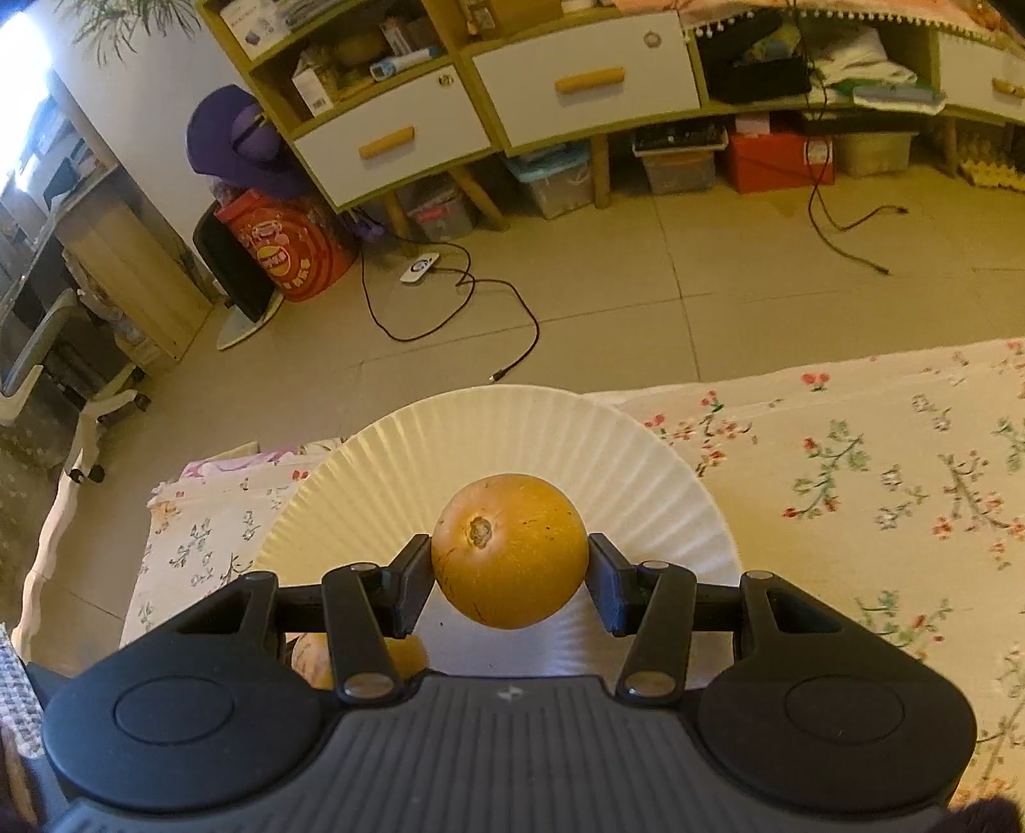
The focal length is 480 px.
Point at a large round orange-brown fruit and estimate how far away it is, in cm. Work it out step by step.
Pixel: (510, 539)
Edge pixels: (439, 583), (579, 517)
Size in the image = √((579 - 439)² + (583 - 517)²) = 155 px
True size ≈ 4.5 cm
Distance = focal length × true size / size in the image = 480 × 4.5 / 155 = 13.9 cm
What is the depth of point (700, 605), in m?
0.084
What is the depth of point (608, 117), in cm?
69.1
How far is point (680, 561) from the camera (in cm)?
14.6
